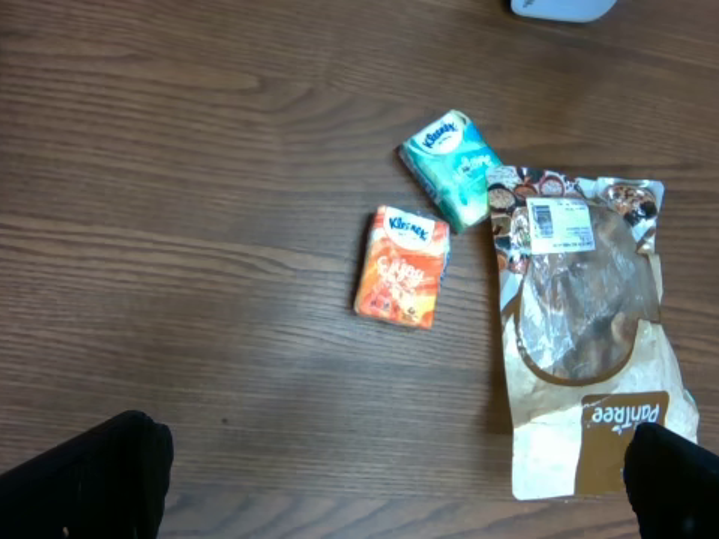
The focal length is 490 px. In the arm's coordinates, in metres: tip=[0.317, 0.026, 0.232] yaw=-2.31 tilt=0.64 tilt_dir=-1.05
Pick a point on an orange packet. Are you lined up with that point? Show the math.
Orange packet: pixel (408, 249)
Where the gripper would land, going straight down: (313, 373)
Error right in the picture ~ 0.056 m
Error up in the picture ~ 0.081 m
Picture right, in the arm's axes = (cos(yaw), sin(yaw)) = (cos(-2.31), sin(-2.31)) = (-0.674, -0.739)
Picture up, in the arm's axes = (-sin(yaw), cos(yaw)) = (0.739, -0.674)
Move = error right * picture right + error up * picture up = 0.056 * (-0.674, -0.739) + 0.081 * (0.739, -0.674) = (0.022, -0.096) m
Goal = tip + move = (0.317, 0.026) + (0.022, -0.096) = (0.339, -0.070) m
Length of the move = sqrt(0.022**2 + (-0.096)**2) = 0.098 m
Lined up (within 0.02 m)? 0.098 >= 0.02, so no
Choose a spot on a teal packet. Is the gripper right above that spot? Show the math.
Teal packet: pixel (447, 156)
Where the gripper would land, going straight down: (313, 373)
Error right in the picture ~ 0.084 m
Error up in the picture ~ 0.150 m
Picture right, in the arm's axes = (cos(yaw), sin(yaw)) = (cos(-2.31), sin(-2.31)) = (-0.674, -0.739)
Picture up, in the arm's axes = (-sin(yaw), cos(yaw)) = (0.739, -0.674)
Move = error right * picture right + error up * picture up = 0.084 * (-0.674, -0.739) + 0.150 * (0.739, -0.674) = (0.054, -0.163) m
Goal = tip + move = (0.317, 0.026) + (0.054, -0.163) = (0.371, -0.137) m
Length of the move = sqrt(0.054**2 + (-0.163)**2) = 0.172 m
Lined up (within 0.02 m)? 0.172 >= 0.02, so no
